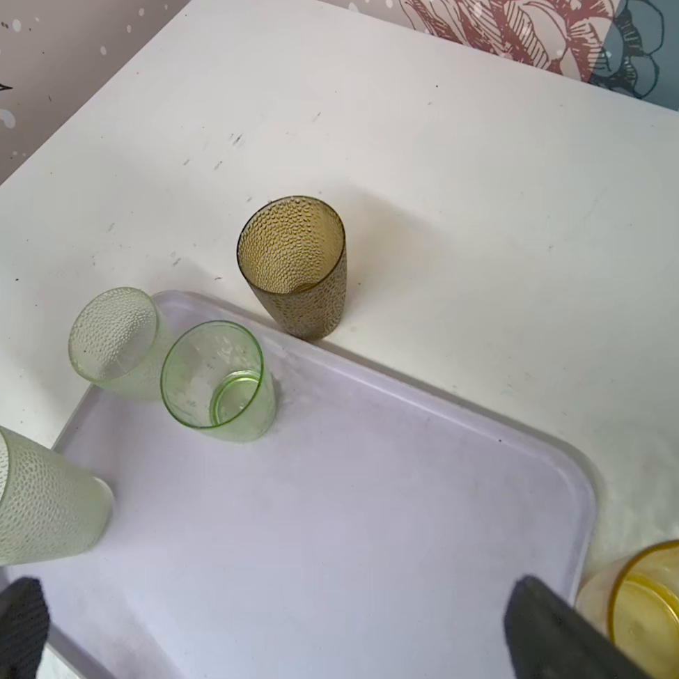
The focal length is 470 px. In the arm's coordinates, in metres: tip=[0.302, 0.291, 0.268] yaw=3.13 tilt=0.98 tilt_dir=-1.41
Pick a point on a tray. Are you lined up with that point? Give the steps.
Tray: pixel (281, 607)
Spot straight below the gripper: (364, 600)
Error right in the image: about -0.056 m
Error up in the image: about -0.004 m
Image right, in the arm's axes = (cos(yaw), sin(yaw)) = (cos(3.13), sin(3.13)) = (-1.000, 0.012)
Image up, in the arm's axes = (-sin(yaw), cos(yaw)) = (-0.012, -1.000)
Move = error right * image right + error up * image up = -0.056 * (-1.000, 0.012) + (-0.004) * (-0.012, -1.000) = (0.056, 0.003) m
Target = tip + move = (0.302, 0.291) + (0.056, 0.003) = (0.358, 0.294) m
Distance to move = sqrt(0.056^2 + 0.003^2) = 0.056 m
Lined up (within 0.02 m)? 0.056 >= 0.02, so no
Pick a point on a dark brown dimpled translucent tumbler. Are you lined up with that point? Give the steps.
Dark brown dimpled translucent tumbler: pixel (290, 244)
Spot straight below the gripper: (364, 600)
Error right in the image: about -0.033 m
Error up in the image: about 0.237 m
Image right, in the arm's axes = (cos(yaw), sin(yaw)) = (cos(3.13), sin(3.13)) = (-1.000, 0.012)
Image up, in the arm's axes = (-sin(yaw), cos(yaw)) = (-0.012, -1.000)
Move = error right * image right + error up * image up = -0.033 * (-1.000, 0.012) + 0.237 * (-0.012, -1.000) = (0.030, -0.237) m
Target = tip + move = (0.302, 0.291) + (0.030, -0.237) = (0.332, 0.054) m
Distance to move = sqrt(0.030^2 + (-0.237)^2) = 0.239 m
Lined up (within 0.02 m)? 0.239 >= 0.02, so no
